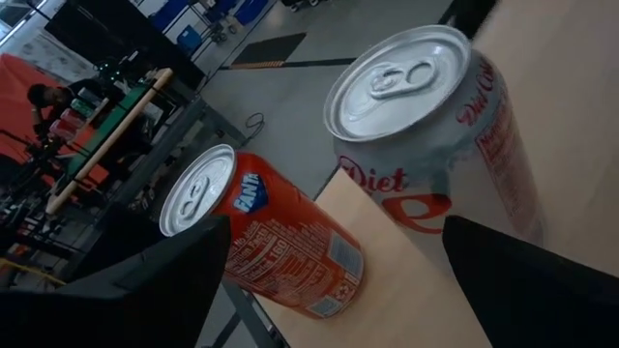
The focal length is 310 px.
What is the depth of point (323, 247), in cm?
17.5
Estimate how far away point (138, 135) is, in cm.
251.4
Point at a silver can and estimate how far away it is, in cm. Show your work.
Pixel: (436, 145)
Edge pixels: (351, 178), (515, 124)
Size in the image = sqrt((515 - 351)^2 + (178 - 124)^2) = 173 px
True size: about 5.9 cm
Depth = focal length * true size / size in the image = 310 * 5.9 / 173 = 10.6 cm
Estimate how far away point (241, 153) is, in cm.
15.4
